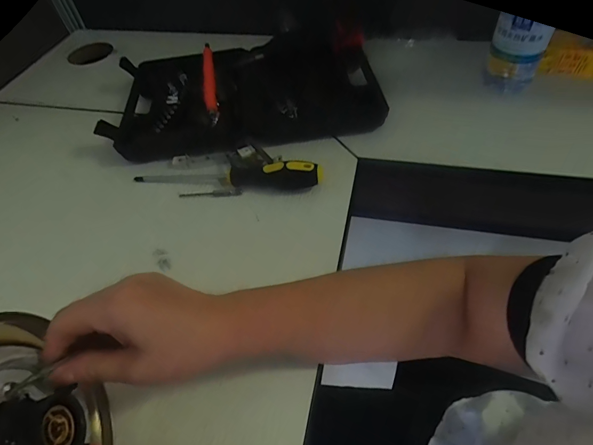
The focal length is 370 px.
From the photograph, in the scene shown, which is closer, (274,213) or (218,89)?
(274,213)

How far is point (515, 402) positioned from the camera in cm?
43.6

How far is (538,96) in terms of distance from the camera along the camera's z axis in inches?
17.89

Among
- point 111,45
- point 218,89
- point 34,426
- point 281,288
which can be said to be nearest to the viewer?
point 34,426

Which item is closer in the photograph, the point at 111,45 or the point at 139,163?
the point at 139,163

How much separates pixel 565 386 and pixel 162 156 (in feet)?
1.460

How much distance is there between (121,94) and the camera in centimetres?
55.8

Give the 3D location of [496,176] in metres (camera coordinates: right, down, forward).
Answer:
(0.224, -0.052, 0.414)

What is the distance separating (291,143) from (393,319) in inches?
10.71

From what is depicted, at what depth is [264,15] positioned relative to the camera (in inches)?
26.39

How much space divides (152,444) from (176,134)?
0.334 m

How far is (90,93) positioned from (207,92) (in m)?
0.206

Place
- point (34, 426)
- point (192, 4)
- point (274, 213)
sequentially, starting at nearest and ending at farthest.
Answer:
point (34, 426) → point (274, 213) → point (192, 4)

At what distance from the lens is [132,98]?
1.786ft

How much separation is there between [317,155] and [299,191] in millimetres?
85

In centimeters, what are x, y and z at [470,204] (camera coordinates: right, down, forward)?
(22.6, -2.3, 47.9)

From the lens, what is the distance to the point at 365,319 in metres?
0.282

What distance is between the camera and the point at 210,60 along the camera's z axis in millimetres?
559

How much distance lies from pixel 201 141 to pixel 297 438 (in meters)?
0.342

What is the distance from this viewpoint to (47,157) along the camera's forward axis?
18.50 inches

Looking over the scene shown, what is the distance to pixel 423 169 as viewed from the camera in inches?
16.80

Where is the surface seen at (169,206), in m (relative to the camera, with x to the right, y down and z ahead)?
(-0.143, -0.018, 0.416)

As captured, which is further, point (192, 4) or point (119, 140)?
point (192, 4)
